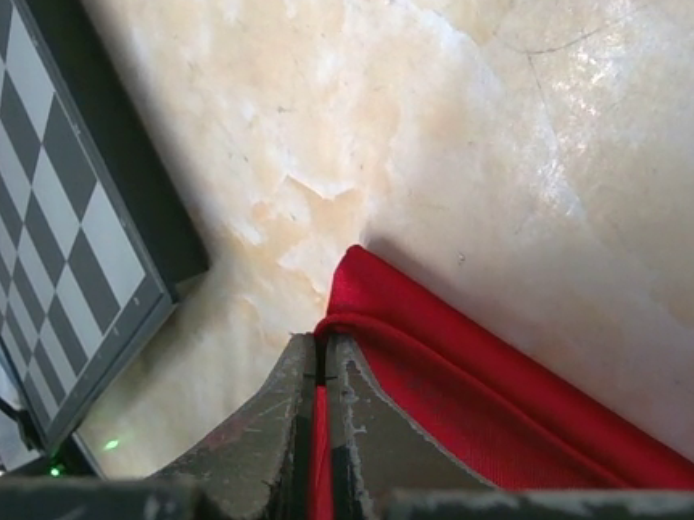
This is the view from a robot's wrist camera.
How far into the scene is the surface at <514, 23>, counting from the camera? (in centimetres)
About 11.4 centimetres

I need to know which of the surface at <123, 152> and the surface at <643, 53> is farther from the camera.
The surface at <123, 152>

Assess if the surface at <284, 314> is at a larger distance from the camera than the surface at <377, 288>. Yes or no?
Yes

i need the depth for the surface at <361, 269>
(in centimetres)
About 15.8 centimetres

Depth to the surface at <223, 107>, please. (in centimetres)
About 19.3 centimetres

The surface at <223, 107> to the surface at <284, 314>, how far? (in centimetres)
About 6.2 centimetres

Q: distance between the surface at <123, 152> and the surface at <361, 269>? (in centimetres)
About 10.9 centimetres

